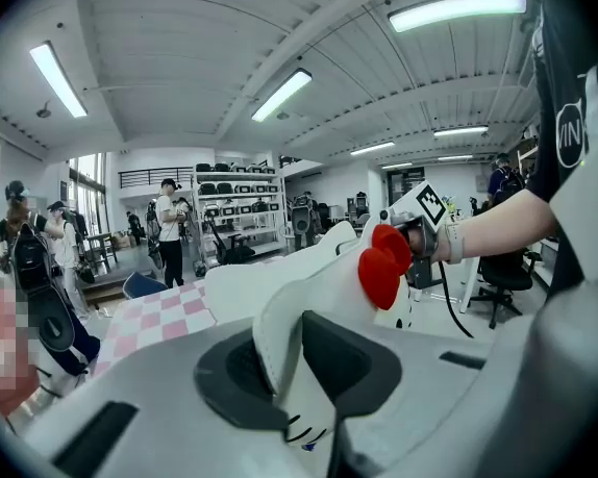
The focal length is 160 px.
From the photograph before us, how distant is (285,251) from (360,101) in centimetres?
341.2

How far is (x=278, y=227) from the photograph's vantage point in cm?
395.9

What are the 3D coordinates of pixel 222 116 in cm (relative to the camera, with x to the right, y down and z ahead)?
(-132.7, -217.8, 215.7)

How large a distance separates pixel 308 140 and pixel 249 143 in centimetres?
143.9

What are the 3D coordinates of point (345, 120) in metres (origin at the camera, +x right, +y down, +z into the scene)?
(0.956, -2.366, 2.647)

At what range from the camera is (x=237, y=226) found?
3900 mm

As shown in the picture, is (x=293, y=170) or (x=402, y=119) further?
(x=293, y=170)

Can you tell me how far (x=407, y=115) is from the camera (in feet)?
7.63

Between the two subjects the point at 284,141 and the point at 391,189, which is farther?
the point at 391,189

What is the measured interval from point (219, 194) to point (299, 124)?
220.6 centimetres

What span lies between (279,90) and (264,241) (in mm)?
3585

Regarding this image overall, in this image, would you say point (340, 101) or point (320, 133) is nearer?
point (340, 101)

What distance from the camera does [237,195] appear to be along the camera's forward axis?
285.0 cm

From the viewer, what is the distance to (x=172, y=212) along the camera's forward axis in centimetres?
167.0

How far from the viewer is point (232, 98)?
5.756 ft

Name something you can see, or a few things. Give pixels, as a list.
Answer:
- bow (384, 266)

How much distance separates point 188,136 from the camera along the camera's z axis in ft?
7.87

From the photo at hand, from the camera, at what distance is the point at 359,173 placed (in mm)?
5137
